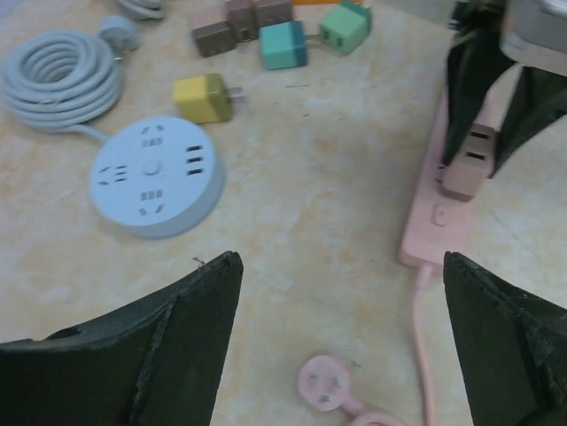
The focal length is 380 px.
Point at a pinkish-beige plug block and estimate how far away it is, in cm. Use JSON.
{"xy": [469, 169], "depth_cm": 25.9}
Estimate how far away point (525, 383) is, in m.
0.083
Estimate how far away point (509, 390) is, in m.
0.091
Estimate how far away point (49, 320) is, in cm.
30.3
